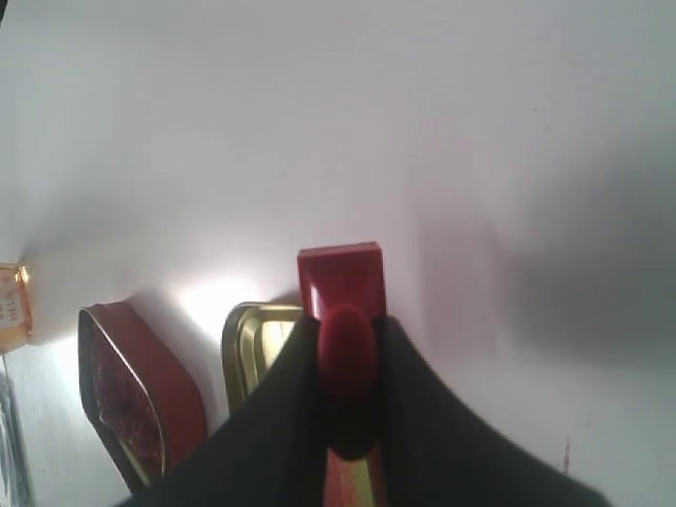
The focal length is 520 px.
### Pixel (x=331, y=241) or pixel (x=56, y=395), farther from camera? Tell me briefly.
Between pixel (x=56, y=395) and pixel (x=331, y=241), the one that lies farther from the camera is pixel (x=56, y=395).

### For this image, is pixel (x=48, y=84) less than 18 cm away from the camera?
Nope

### Compute the depth of pixel (x=141, y=468) in camera coordinates. (in cm) Round it. Tell me briefly.
Looking through the camera, pixel (x=141, y=468) is about 30 cm away.

### How far does pixel (x=48, y=84) sit from pixel (x=110, y=191)? (in cm) Round it. Tell me briefly.
The actual distance between pixel (x=110, y=191) and pixel (x=48, y=84) is close to 14 cm.

### Check: pixel (x=110, y=191) nearer than 50 cm to camera?
Yep

### From the camera's point of view, is pixel (x=247, y=147) or pixel (x=449, y=305) farther away? Tell me briefly.
Of pixel (x=449, y=305) and pixel (x=247, y=147), the one sitting further away is pixel (x=247, y=147).

### How much distance lies between pixel (x=331, y=241) and pixel (x=141, y=468), point to point? (in cm) Round it. Tell me briefly.
The 3D distance between pixel (x=331, y=241) and pixel (x=141, y=468) comes to 20 cm.

